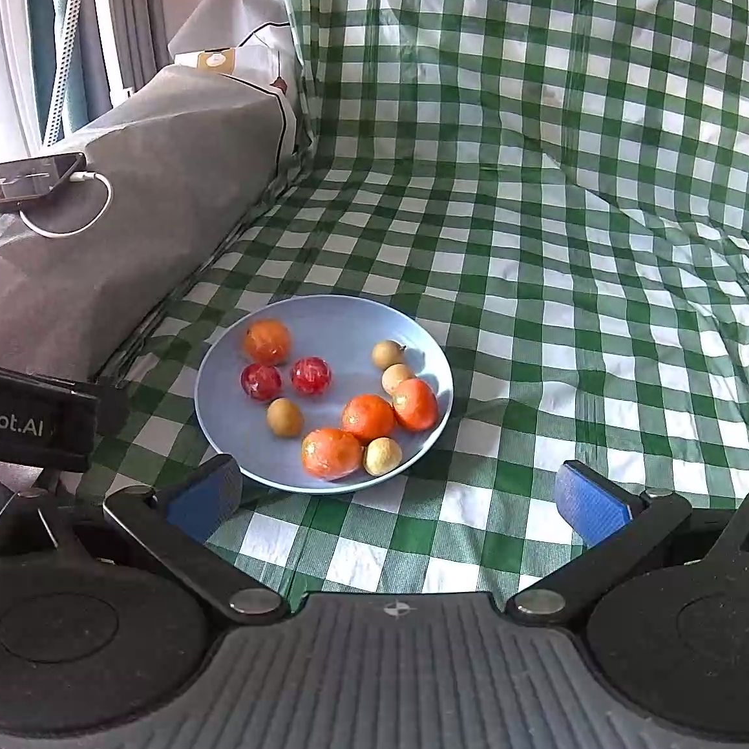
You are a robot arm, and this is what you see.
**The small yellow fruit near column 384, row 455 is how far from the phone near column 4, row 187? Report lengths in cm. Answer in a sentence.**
The distance from the phone near column 4, row 187 to the small yellow fruit near column 384, row 455 is 38.8 cm.

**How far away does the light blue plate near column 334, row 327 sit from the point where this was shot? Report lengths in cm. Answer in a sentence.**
Looking through the camera, the light blue plate near column 334, row 327 is about 41.8 cm away.

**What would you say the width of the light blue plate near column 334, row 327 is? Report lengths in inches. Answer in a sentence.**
The physical width of the light blue plate near column 334, row 327 comes out to 7.6 in.

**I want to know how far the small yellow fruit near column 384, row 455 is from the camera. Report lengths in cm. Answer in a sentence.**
The small yellow fruit near column 384, row 455 lies at roughly 31.2 cm from the camera.

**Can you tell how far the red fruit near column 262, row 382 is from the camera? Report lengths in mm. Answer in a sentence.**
In this image, the depth of the red fruit near column 262, row 382 is roughly 352 mm.

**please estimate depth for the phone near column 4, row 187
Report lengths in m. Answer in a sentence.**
In camera coordinates, the phone near column 4, row 187 has a depth of 0.292 m.

